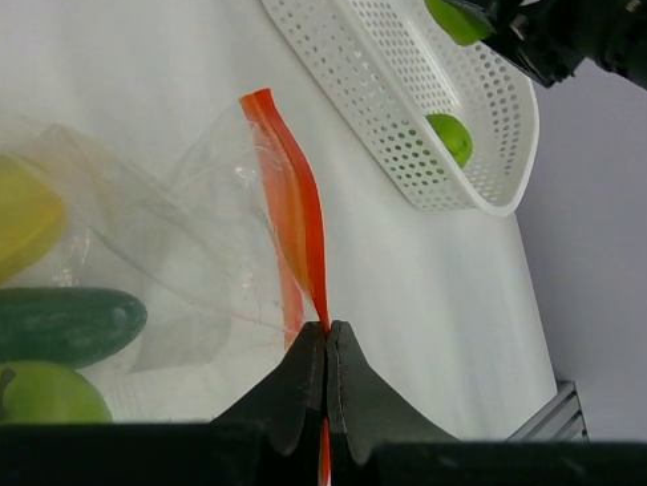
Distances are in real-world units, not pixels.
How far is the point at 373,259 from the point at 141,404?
0.251 metres

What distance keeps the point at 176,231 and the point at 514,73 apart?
0.452 meters

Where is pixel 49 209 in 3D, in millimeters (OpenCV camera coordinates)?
(-143, -18, 271)

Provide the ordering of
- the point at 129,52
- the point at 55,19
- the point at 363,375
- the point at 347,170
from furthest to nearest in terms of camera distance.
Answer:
the point at 347,170 → the point at 129,52 → the point at 55,19 → the point at 363,375

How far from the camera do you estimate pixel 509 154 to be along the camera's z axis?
23.13 inches

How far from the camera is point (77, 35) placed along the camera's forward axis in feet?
1.096

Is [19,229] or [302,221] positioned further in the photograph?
[19,229]

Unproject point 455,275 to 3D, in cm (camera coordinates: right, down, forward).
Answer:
(14.7, 3.7, 57.8)

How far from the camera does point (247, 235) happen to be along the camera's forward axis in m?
0.390

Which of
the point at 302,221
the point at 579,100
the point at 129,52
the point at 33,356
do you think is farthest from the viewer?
the point at 579,100

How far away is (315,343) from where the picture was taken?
0.409ft

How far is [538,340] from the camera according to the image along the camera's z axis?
0.689 m

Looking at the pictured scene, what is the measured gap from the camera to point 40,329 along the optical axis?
0.247 m

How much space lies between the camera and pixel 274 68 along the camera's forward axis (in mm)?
448

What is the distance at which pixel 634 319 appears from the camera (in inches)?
26.39

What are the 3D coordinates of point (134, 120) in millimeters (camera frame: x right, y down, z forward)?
(-126, -82, 349)

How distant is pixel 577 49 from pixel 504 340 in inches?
14.88

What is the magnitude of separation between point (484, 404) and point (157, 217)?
41.5cm

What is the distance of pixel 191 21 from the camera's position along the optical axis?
0.398 meters

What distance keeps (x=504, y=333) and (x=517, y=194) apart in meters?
0.191

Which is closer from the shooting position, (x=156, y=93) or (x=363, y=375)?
(x=363, y=375)

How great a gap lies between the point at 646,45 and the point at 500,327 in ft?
1.283

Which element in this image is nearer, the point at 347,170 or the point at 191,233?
the point at 191,233
